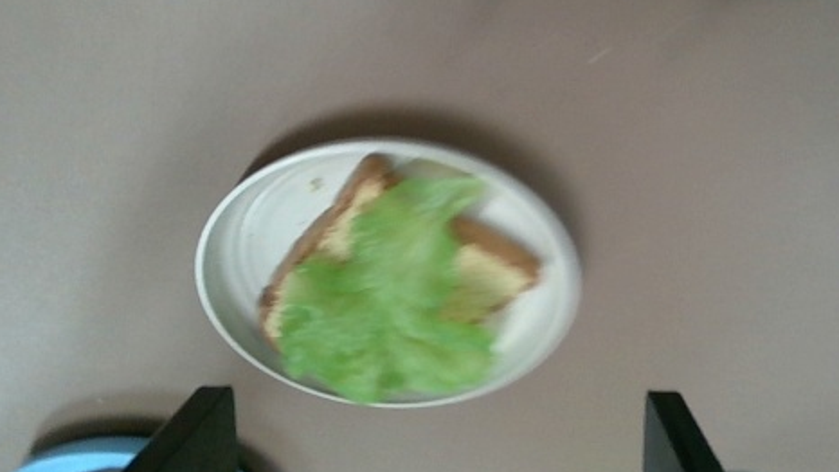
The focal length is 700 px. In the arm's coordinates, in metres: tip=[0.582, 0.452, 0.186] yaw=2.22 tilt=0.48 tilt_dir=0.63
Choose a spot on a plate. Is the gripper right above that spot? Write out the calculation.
Plate: pixel (247, 256)
Where the gripper would land: (468, 49)
Error right in the picture ≈ -0.124 m
Error up in the picture ≈ -0.119 m
Picture right, in the arm's axes = (cos(yaw), sin(yaw)) = (cos(2.22), sin(2.22)) = (-0.605, 0.797)
Picture up, in the arm's axes = (-sin(yaw), cos(yaw)) = (-0.797, -0.605)
Move = error right × picture right + error up × picture up = -0.124 × (-0.605, 0.797) + (-0.119) × (-0.797, -0.605) = (0.170, -0.027) m
New position = tip + move = (0.582, 0.452) + (0.170, -0.027) = (0.752, 0.425) m
Distance to move = √(0.170² + (-0.027)²) = 0.172 m
Lined up (within 0.02 m)? 0.172 ≥ 0.02, so no
